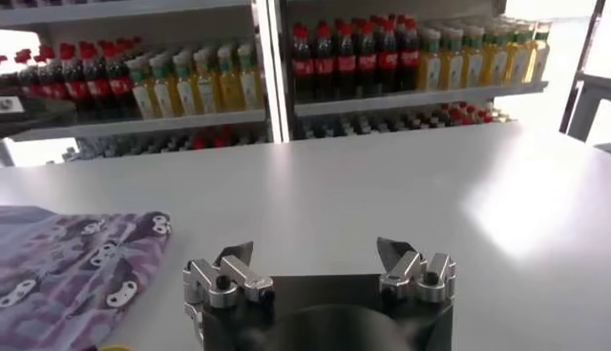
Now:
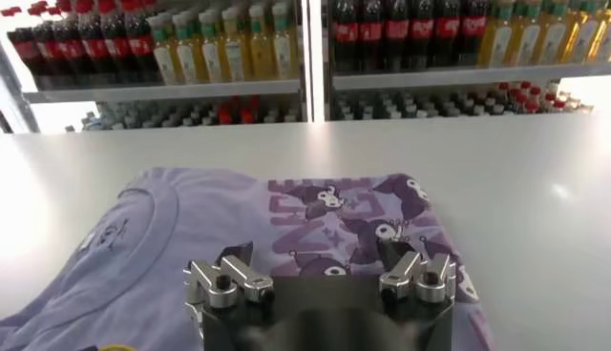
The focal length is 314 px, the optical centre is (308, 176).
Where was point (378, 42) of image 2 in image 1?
[331, 74]
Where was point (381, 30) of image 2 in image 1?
[332, 65]
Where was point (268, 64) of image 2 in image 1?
[237, 97]
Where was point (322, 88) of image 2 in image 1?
[285, 115]
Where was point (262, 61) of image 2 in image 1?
[230, 95]
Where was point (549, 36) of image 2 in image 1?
[471, 65]
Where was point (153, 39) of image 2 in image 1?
[131, 80]
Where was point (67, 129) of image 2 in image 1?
[47, 162]
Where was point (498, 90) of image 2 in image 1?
[441, 110]
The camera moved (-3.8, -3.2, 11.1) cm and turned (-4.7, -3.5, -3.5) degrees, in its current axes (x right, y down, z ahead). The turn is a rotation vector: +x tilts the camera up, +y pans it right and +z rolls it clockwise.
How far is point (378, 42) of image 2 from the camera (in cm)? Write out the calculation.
Same point in image 1: (331, 74)
Lens distortion: small
With the camera's turn undone = (331, 74) rotated by (4.7, 3.5, 3.5) degrees = (359, 46)
Disparity in x = 359 - 378 = -19 px
Pixels from centre = 359 - 308 = 51 px
Depth = (focal length * move right - pixels from centre * move ahead) / disparity = (314 * (-3.8) - 51 * 11.1) / (-19) = (-1193.2 - 566.1) / (-19) = -1759.3 / (-19) = 92.6 cm
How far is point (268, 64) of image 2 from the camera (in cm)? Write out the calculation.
Same point in image 1: (237, 97)
Lens distortion: small
With the camera's turn undone = (237, 97) rotated by (4.7, 3.5, 3.5) degrees = (261, 66)
Disparity in x = 261 - 268 = -7 px, too small to triangulate
Depth ~ 95.4 cm
